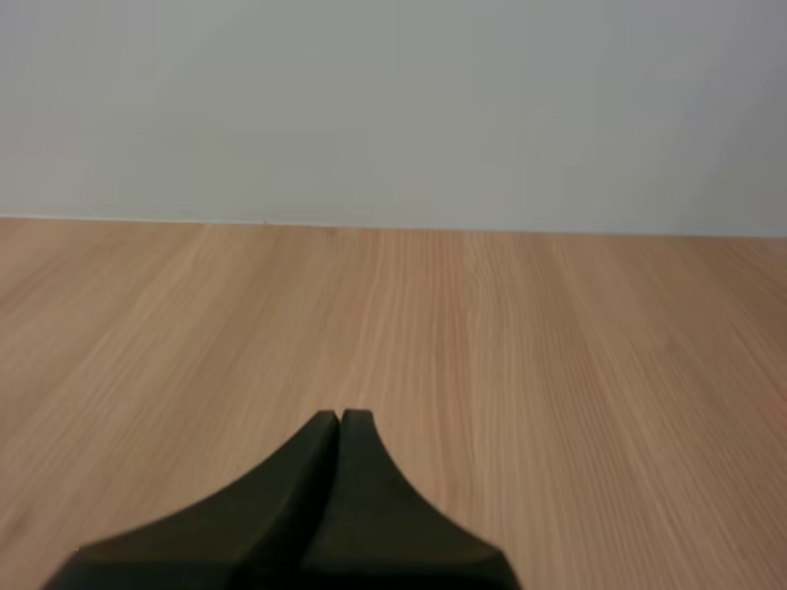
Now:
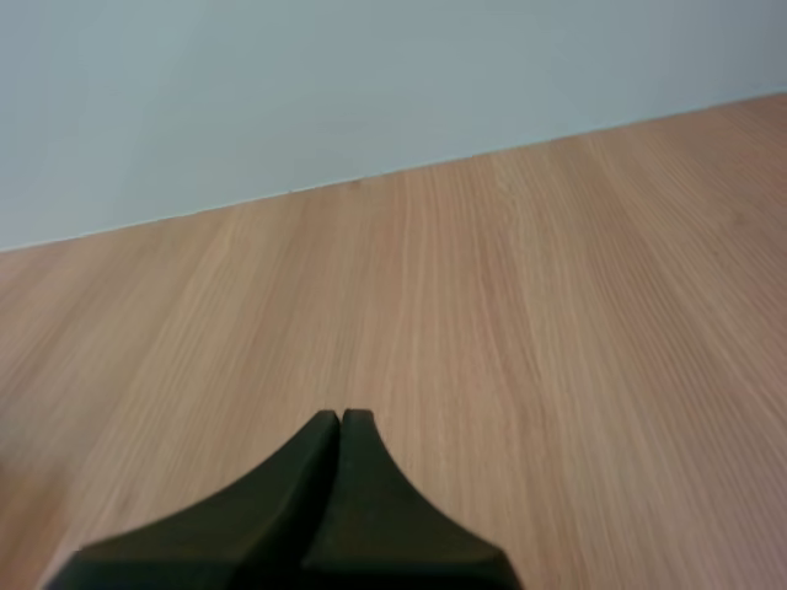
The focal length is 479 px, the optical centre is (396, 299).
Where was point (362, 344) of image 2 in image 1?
[308, 394]
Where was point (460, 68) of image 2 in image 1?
[452, 150]
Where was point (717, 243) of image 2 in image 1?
[649, 363]
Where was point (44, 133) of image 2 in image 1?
[26, 109]
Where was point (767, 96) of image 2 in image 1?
[707, 238]
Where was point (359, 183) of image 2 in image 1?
[335, 231]
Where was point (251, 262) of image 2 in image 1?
[212, 286]
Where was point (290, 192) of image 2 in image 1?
[266, 223]
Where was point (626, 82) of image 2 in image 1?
[594, 198]
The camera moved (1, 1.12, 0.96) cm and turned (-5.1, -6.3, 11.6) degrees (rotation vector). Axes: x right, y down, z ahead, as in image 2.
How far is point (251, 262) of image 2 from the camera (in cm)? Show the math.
Same point in image 1: (212, 286)
Lens distortion: small
Corrected for the turn = (212, 286) rotated by (5.1, 6.3, -11.6) degrees = (266, 276)
Parallax in x = 266 − 251 = 15 px
Pixels from centre = 266 − 396 = -130 px
Depth = (focal length × move right − pixels from centre × move ahead) / parallax = (479 × 1 − (-130) × 0.96) / 15 = (479 − (-124.8)) / 15 = 603.8 / 15 = 40.3 cm
